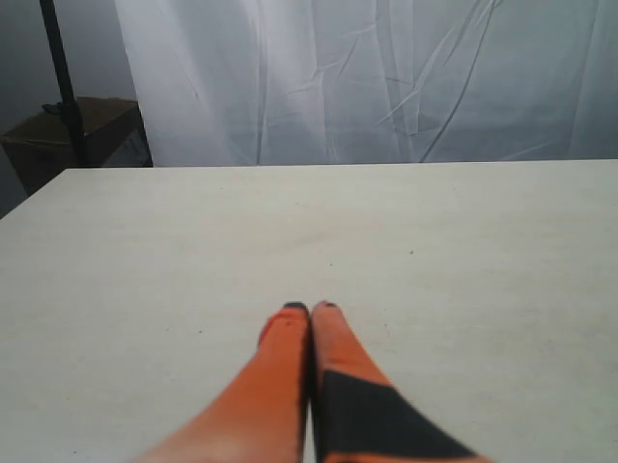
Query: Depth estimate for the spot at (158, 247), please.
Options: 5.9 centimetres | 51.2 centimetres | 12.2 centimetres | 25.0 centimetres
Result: 51.2 centimetres
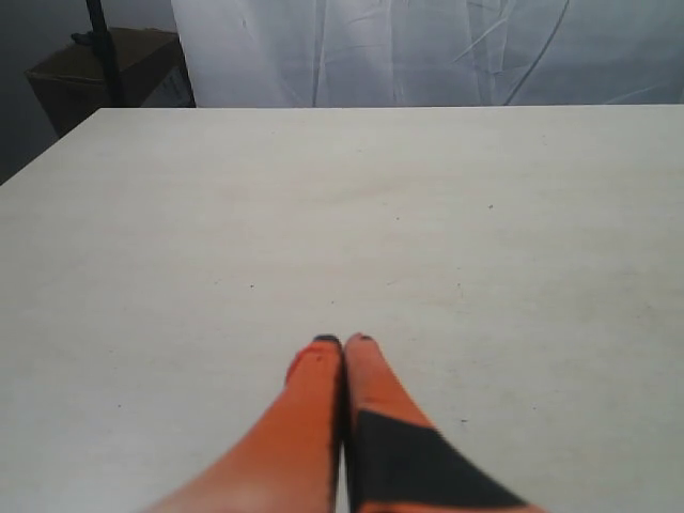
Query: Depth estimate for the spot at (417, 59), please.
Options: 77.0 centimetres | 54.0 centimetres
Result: 77.0 centimetres
